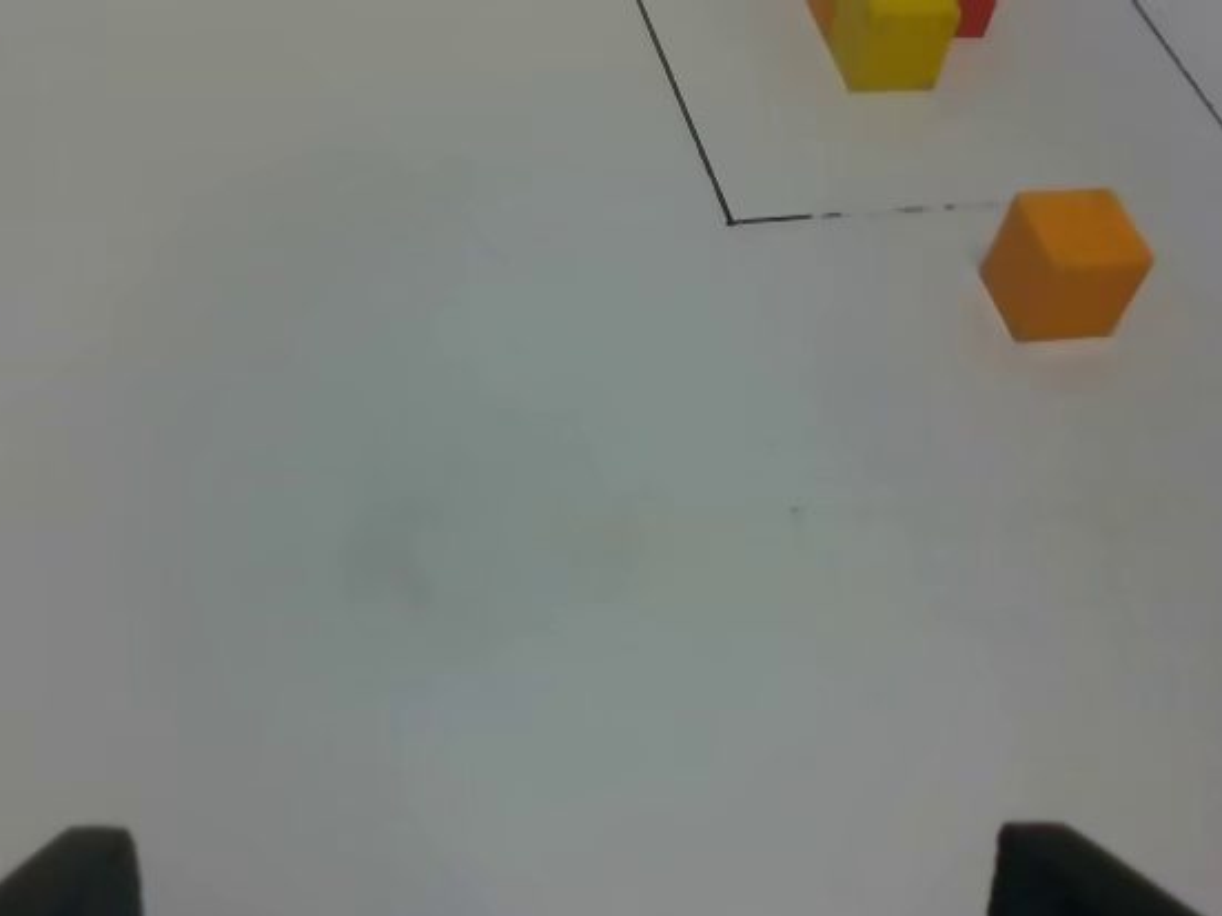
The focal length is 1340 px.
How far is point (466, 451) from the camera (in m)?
0.46
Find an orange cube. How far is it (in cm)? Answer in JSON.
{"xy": [1067, 262], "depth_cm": 48.3}
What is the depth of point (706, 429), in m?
0.47
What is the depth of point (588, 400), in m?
0.47
